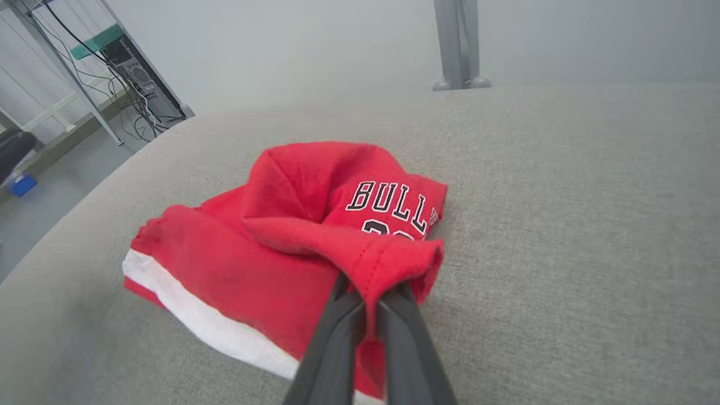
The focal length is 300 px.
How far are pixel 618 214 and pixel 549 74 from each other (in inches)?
18.91

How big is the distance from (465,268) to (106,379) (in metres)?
0.285

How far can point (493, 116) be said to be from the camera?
0.299m

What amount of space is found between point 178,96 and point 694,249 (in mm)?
1322

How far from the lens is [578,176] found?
210 millimetres

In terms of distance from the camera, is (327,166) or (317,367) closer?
(317,367)

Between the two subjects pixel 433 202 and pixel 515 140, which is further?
pixel 515 140

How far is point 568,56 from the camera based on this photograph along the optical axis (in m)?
0.518

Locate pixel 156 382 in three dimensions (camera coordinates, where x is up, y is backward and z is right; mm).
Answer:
(-129, -206, -146)

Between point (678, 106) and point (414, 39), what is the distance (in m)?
0.467

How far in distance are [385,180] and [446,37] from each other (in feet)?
1.694

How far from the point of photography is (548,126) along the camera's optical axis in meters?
0.263

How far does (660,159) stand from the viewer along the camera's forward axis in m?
0.203

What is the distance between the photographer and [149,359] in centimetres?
22.1

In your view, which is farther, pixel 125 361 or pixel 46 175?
pixel 46 175

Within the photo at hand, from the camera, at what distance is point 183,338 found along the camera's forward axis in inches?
8.66

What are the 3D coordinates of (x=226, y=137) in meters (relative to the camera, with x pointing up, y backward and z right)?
(0.095, -0.458, -0.197)

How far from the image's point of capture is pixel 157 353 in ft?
0.725

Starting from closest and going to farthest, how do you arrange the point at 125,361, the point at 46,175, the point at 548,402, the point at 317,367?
the point at 317,367
the point at 548,402
the point at 125,361
the point at 46,175

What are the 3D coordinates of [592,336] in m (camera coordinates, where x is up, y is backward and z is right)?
(-0.065, -0.138, 0.113)

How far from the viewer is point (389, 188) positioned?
0.186 m

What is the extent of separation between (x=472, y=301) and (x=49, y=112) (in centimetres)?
249.3

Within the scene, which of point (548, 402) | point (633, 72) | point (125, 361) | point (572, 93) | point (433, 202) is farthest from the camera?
point (633, 72)
